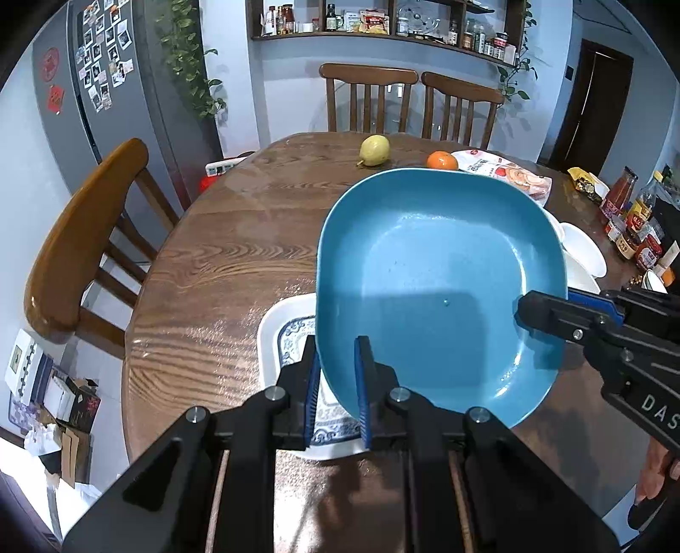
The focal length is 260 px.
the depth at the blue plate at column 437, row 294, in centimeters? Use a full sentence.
The depth of the blue plate at column 437, row 294 is 13 centimeters.
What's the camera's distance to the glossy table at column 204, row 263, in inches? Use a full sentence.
The glossy table at column 204, row 263 has a depth from the camera of 12 inches.
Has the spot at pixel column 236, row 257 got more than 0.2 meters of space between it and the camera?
yep
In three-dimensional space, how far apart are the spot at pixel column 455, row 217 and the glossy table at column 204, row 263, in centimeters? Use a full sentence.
A straight line from the spot at pixel column 455, row 217 to the glossy table at column 204, row 263 would be 30 centimeters long.
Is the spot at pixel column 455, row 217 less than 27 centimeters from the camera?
yep
